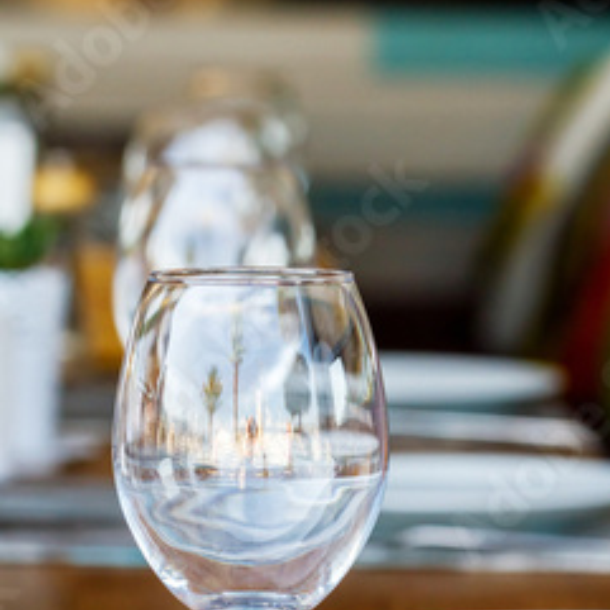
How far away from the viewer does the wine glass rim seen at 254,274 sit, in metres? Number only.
1.113
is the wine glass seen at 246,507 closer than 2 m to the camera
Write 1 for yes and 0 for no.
1
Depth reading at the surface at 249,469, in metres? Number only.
1.108
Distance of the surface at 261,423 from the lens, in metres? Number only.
1.107
